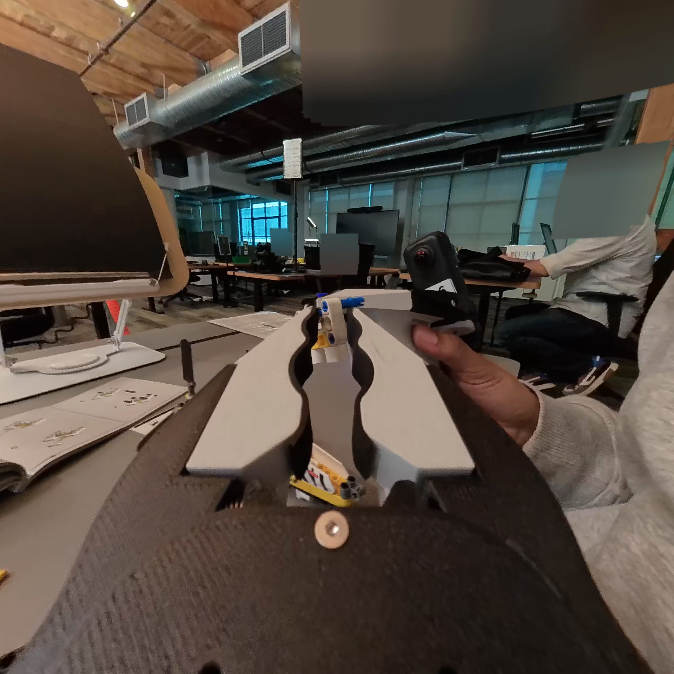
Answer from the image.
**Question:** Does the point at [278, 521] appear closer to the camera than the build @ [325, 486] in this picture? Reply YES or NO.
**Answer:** YES.

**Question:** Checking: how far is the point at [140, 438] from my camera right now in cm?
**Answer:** 29.8 cm.

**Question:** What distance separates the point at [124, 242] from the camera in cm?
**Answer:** 44.1 cm.

